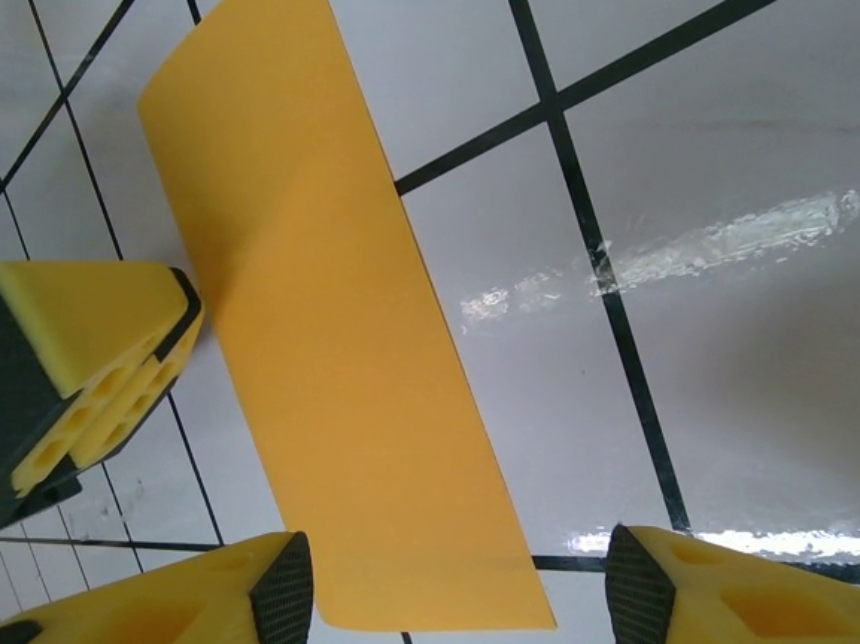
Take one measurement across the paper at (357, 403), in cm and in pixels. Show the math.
Physical size: about 19.8 cm
Opposite edges: (213, 9), (441, 630)
Size in the image = sqrt((441 - 213)^2 + (630 - 9)^2) = 662 px
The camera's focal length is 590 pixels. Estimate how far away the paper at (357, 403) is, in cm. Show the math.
Depth = focal length * physical size / size in the image = 590 * 19.8 / 662 = 17.6 cm
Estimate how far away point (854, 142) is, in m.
0.091
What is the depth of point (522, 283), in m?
0.132
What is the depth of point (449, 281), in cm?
14.4
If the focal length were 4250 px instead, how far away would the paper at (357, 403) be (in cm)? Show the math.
Depth = focal length * physical size / size in the image = 4250 * 19.8 / 662 = 127.1 cm
